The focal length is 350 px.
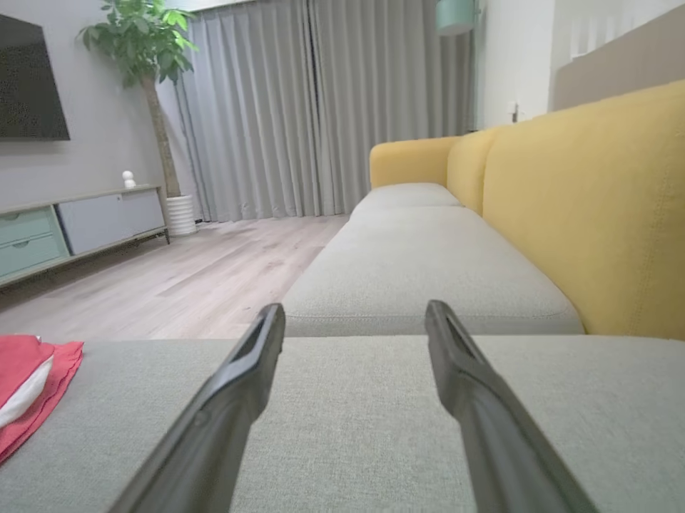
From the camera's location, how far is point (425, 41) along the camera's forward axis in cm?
324.9

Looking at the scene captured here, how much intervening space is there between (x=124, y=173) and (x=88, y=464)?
10.132 ft

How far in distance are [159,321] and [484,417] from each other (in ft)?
5.371

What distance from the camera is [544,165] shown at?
822 millimetres

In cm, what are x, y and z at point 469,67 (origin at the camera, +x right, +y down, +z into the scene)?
(113.4, -169.1, 323.5)

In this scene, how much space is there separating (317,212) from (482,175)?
242.4cm

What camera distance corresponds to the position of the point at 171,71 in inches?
114.72

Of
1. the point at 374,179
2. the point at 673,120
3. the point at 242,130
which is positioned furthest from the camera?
the point at 242,130

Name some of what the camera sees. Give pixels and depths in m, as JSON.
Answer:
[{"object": "TV cabinet", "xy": [22, 236], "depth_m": 1.844}]

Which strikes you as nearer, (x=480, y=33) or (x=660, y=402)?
(x=660, y=402)

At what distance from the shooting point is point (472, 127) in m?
3.345

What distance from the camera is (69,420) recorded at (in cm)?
31.9

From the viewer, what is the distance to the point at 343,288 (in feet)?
2.207

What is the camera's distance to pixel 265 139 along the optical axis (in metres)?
3.705

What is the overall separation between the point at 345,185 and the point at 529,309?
3.226m

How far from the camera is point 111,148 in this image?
2864 millimetres

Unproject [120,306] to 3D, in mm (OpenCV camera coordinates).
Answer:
(-1061, 239, 1683)

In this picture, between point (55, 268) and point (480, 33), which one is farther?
point (480, 33)
